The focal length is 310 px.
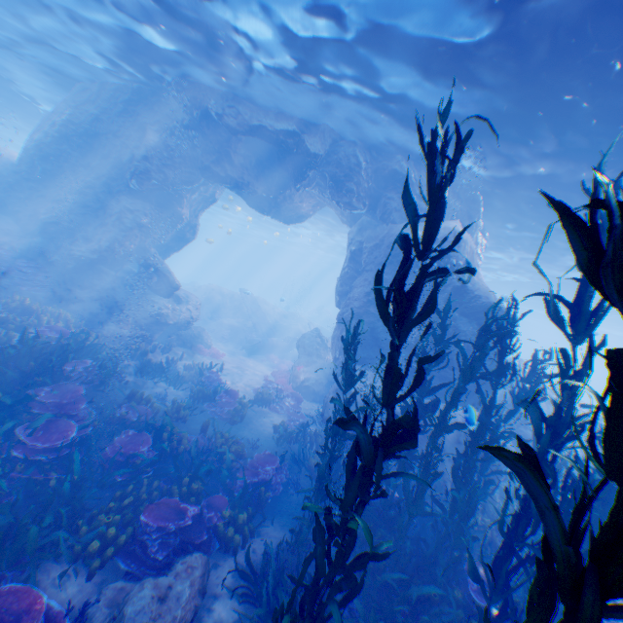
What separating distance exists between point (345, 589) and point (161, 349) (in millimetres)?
16707

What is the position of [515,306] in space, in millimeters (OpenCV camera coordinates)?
(4488, -118, 6855)

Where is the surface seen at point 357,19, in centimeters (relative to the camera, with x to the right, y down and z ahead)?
(116, -734, 784)

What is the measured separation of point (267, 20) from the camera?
28.6 feet

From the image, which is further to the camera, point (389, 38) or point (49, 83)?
point (49, 83)

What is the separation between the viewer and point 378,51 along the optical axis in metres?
8.59

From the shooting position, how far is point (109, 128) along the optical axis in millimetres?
15633

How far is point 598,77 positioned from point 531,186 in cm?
618

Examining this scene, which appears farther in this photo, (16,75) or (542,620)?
(16,75)

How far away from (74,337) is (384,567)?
12657 mm

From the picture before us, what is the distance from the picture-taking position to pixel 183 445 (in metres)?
9.24

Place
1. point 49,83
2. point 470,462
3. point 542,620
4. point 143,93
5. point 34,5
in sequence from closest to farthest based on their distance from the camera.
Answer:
point 542,620, point 470,462, point 34,5, point 143,93, point 49,83

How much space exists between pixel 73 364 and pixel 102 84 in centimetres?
1468

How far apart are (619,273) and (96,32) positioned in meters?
17.2

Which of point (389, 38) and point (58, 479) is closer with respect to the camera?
point (58, 479)

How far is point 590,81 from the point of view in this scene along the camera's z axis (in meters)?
7.59

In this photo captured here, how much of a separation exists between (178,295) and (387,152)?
1381cm

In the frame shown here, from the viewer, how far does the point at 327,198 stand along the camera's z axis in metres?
16.6

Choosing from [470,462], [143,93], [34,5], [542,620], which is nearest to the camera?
[542,620]

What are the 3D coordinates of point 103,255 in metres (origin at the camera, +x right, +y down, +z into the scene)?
(-10.58, -2.85, 15.86)

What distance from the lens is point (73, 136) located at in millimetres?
16047

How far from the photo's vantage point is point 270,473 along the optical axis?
9469 millimetres

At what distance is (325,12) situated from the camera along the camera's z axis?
7895mm
